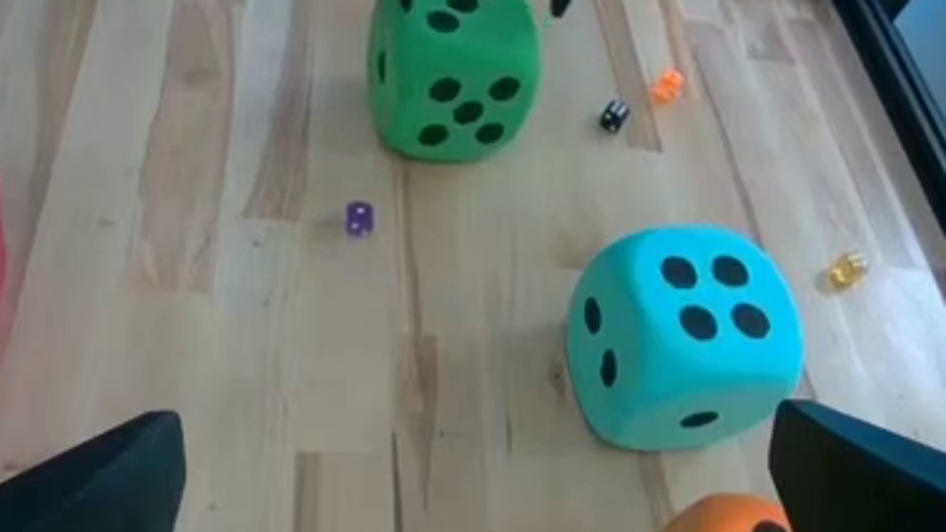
Does nudging the teal die @ column 683, row 314 on its left side, as the camera sees it, move it farther or closer, relative to the green die @ column 455, row 51?

Farther

In a left-to-right mirrored copy of this picture, which half holds the teal die @ column 683, row 314: left or right?

Left

